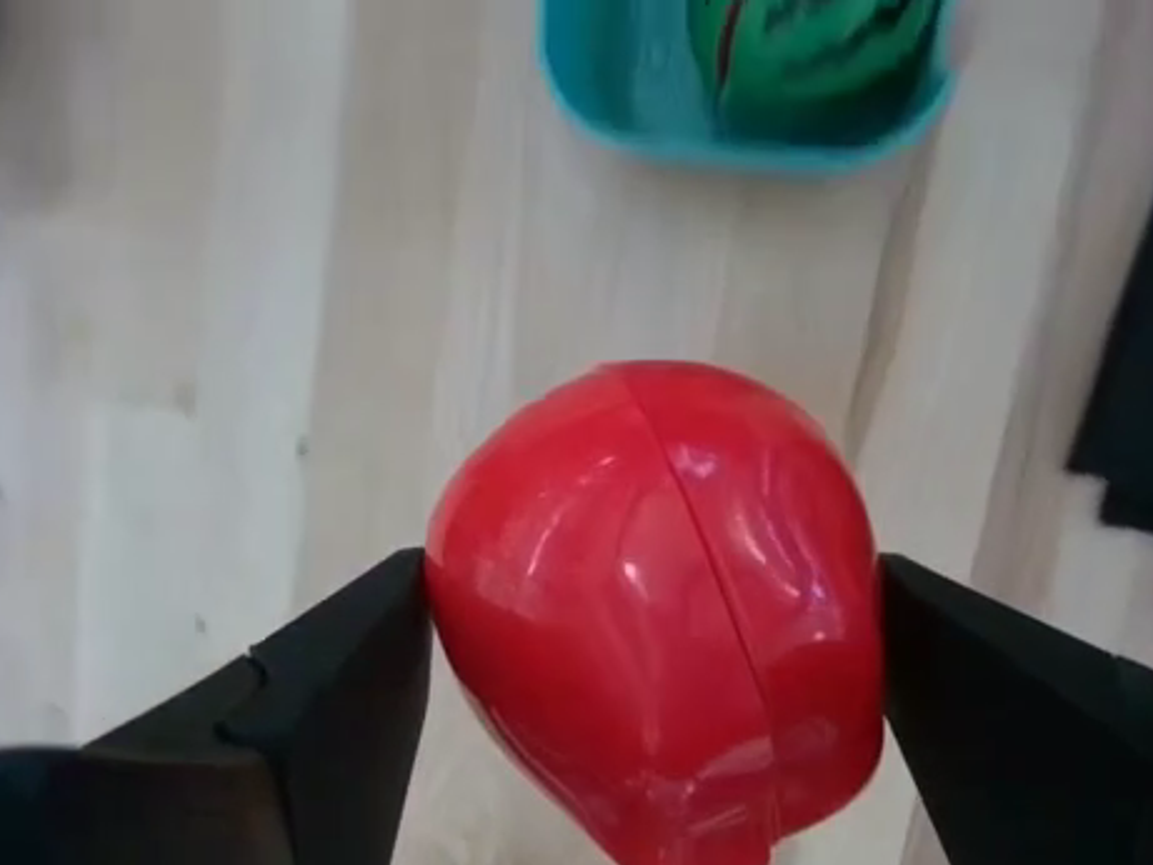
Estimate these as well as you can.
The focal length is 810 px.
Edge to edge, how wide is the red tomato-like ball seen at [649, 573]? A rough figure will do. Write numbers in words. five centimetres
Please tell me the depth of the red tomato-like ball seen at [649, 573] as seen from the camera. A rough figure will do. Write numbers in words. eight centimetres
